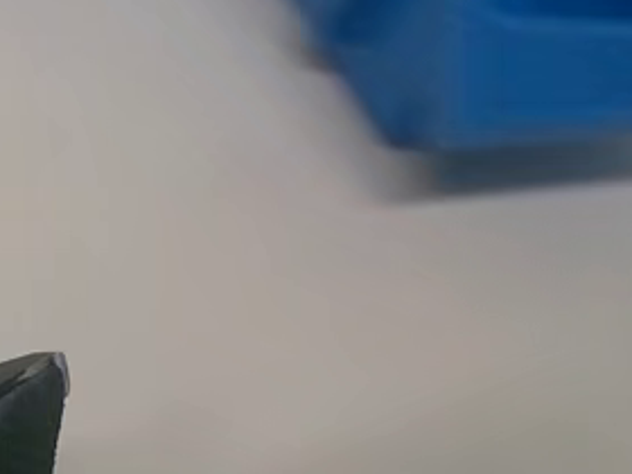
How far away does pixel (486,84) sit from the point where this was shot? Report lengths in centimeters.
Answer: Roughly 21.6 centimeters from the viewpoint.
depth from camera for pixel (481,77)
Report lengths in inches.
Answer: The depth is 8.4 inches.
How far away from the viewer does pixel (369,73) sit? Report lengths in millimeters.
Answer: Around 236 millimeters.
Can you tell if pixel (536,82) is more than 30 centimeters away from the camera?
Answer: no
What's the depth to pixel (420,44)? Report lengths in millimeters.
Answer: 218 millimeters or so.
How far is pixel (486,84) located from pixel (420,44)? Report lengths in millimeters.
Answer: Best guess: 18 millimeters.
